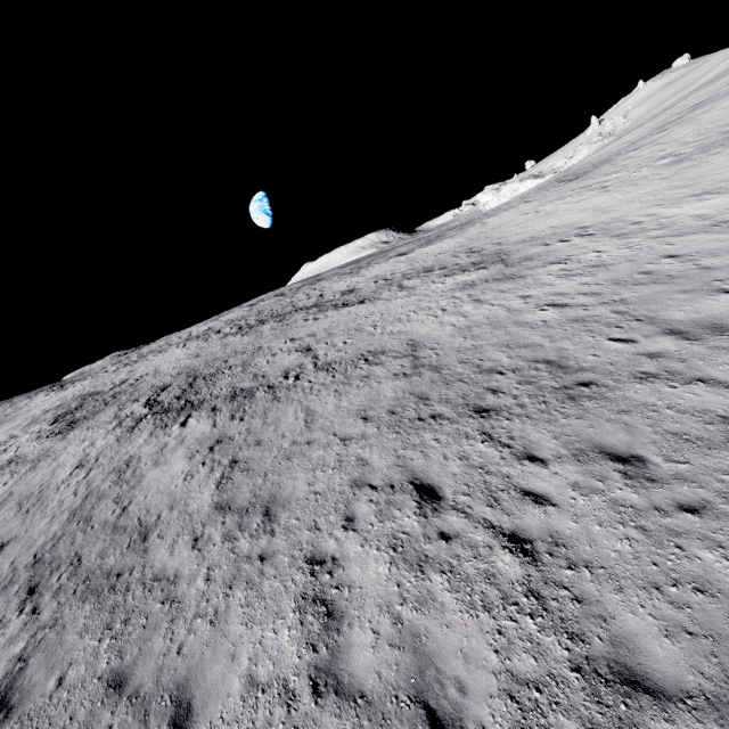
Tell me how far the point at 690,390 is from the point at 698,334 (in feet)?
8.74

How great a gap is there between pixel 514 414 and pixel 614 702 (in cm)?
608

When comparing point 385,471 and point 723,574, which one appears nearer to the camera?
point 723,574

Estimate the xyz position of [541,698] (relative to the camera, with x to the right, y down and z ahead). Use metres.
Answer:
(2.31, 4.36, 4.75)

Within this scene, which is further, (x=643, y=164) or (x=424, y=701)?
(x=643, y=164)

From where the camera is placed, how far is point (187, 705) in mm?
5992

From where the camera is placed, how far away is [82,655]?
7438 mm

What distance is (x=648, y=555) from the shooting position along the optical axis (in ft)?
19.1

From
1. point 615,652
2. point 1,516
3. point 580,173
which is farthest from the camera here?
point 580,173

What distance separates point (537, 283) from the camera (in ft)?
56.6

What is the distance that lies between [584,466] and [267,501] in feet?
25.6

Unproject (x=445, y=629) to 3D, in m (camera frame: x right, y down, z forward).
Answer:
(1.30, 4.22, 5.80)

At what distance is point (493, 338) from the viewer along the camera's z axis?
14.0 meters

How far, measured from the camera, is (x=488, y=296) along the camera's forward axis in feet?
59.4

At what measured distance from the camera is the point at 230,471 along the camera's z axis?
39.3ft

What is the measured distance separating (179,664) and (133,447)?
1246cm

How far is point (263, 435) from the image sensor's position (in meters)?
13.4

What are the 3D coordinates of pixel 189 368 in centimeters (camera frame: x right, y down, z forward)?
(-1359, 31, 2833)

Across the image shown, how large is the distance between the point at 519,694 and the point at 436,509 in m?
3.33

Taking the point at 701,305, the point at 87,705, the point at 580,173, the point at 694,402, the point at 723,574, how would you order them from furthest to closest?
the point at 580,173 > the point at 701,305 > the point at 694,402 > the point at 87,705 > the point at 723,574

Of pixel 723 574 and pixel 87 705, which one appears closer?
pixel 723 574

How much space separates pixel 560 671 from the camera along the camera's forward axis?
4.92 m

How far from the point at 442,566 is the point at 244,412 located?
1152 cm
